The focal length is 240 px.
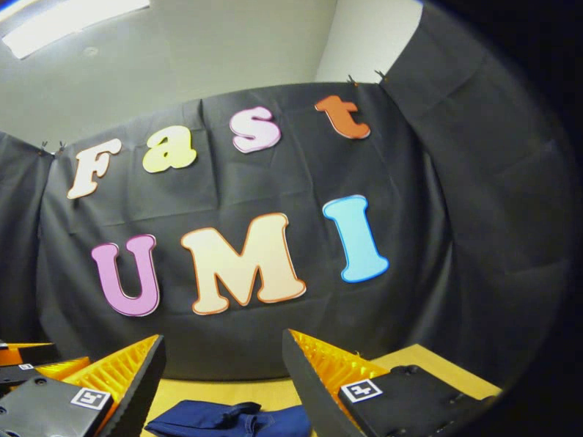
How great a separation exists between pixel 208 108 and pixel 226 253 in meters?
0.78

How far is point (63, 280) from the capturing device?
596mm

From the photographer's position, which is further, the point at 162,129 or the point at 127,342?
the point at 162,129

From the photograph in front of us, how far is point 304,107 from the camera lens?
94.1cm

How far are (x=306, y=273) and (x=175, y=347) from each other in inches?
20.81

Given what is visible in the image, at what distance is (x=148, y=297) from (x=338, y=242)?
65.6 cm

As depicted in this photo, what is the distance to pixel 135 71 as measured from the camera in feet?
3.97

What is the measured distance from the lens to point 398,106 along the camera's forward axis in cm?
94.9

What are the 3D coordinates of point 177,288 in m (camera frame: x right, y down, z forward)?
(-0.359, 0.259, 0.657)

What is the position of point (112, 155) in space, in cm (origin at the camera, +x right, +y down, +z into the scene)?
(-81.9, -36.8, 83.9)

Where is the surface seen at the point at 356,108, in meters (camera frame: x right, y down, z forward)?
(0.332, -0.560, 0.941)

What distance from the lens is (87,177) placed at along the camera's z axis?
2.592ft

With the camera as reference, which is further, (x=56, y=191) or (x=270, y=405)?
(x=56, y=191)

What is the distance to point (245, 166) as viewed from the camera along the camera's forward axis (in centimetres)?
83.2

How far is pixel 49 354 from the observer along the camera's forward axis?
1.484 ft

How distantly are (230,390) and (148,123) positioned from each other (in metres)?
1.37

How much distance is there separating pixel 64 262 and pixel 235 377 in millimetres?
891

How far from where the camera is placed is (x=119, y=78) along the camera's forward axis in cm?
119.5

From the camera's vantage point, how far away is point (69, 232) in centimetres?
67.6

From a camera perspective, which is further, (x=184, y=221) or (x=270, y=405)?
(x=184, y=221)

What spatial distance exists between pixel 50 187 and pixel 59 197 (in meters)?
0.16
